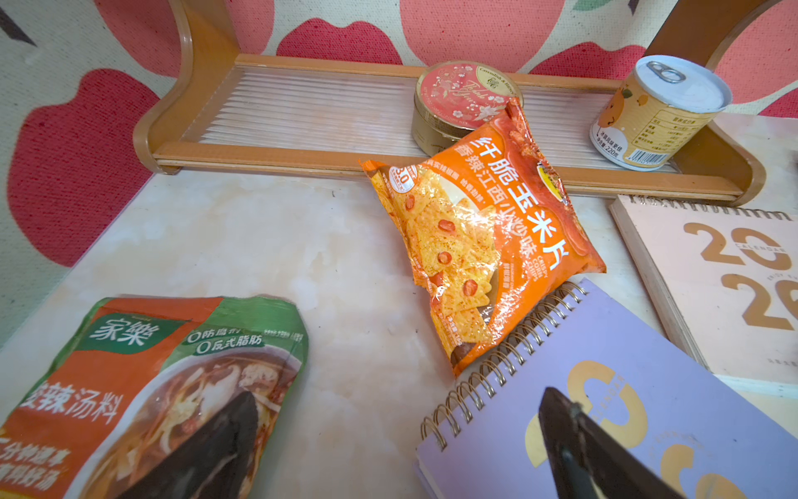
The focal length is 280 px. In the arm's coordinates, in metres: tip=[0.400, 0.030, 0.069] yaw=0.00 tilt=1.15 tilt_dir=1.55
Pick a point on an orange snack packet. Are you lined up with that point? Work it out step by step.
Orange snack packet: at (478, 206)
Going straight down, the gripper lands at: (388, 428)
Error right in the image ~ 0.048 m
Error up in the image ~ 0.095 m
Image right, in the arm's axes = (cos(yaw), sin(yaw)) = (cos(0.00), sin(0.00)) = (1.000, 0.000)
Image up, in the arm's axes = (-sin(yaw), cos(yaw)) = (0.000, 1.000)
Move = error right * image right + error up * image up = 0.048 * (1.000, 0.000) + 0.095 * (0.000, 1.000) = (0.048, 0.095) m
New position = tip + move = (0.400, 0.030) + (0.048, 0.095) = (0.448, 0.125) m
Length of the move = sqrt(0.048**2 + 0.095**2) = 0.106 m
Lined up (within 0.02 m)? 0.106 >= 0.02, so no
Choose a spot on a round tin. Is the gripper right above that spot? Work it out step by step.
Round tin: at (671, 96)
Going straight down, the gripper lands at: (388, 428)
Error right in the image ~ 0.224 m
Error up in the image ~ 0.208 m
Image right, in the arm's axes = (cos(yaw), sin(yaw)) = (cos(0.00), sin(0.00)) = (1.000, 0.000)
Image up, in the arm's axes = (-sin(yaw), cos(yaw)) = (0.000, 1.000)
Move = error right * image right + error up * image up = 0.224 * (1.000, 0.000) + 0.208 * (0.000, 1.000) = (0.224, 0.208) m
New position = tip + move = (0.400, 0.030) + (0.224, 0.208) = (0.624, 0.238) m
Length of the move = sqrt(0.224**2 + 0.208**2) = 0.306 m
Lined up (within 0.02 m)? 0.306 >= 0.02, so no
